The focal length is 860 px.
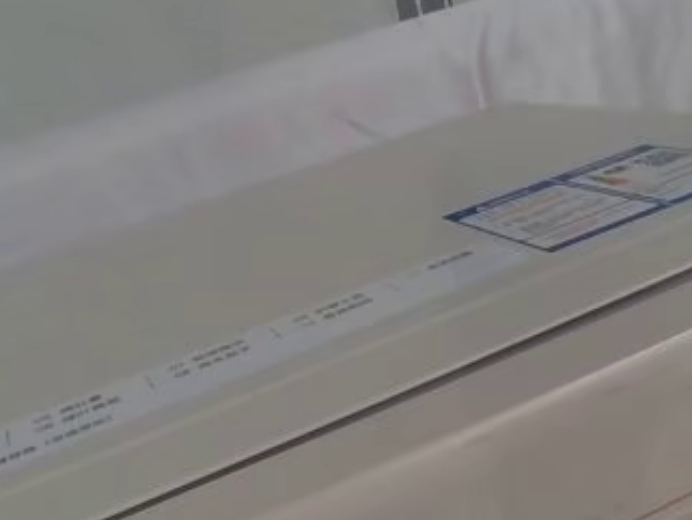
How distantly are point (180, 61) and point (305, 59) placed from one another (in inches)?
9.17

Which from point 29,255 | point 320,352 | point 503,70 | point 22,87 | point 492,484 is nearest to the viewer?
point 492,484

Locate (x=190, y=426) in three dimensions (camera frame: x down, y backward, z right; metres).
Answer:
(0.040, -0.203, -0.037)

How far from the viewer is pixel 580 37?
23.23 inches

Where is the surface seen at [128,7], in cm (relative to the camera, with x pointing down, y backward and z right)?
(-20.5, -70.9, -17.8)

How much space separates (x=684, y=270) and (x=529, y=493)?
79mm

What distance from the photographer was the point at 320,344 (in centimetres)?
23.3

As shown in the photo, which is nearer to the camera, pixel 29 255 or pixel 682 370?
pixel 682 370

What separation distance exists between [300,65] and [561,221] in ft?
0.931

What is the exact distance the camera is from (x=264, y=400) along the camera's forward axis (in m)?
0.206

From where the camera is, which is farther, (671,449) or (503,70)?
(503,70)

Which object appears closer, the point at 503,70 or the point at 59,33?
the point at 503,70

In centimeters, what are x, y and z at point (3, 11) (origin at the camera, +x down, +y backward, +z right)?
(-19.3, -67.6, -26.8)

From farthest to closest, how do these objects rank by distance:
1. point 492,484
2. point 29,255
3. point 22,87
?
point 22,87, point 29,255, point 492,484

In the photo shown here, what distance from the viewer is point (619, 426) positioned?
7.50 inches

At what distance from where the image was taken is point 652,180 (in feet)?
1.000

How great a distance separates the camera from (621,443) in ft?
0.629

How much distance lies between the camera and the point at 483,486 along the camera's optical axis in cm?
18.1

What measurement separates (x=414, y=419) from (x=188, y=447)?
52 mm

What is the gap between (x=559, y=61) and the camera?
58.4 centimetres

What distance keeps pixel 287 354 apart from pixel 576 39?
433 mm

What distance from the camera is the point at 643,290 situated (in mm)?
220

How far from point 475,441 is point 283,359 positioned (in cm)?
6.6
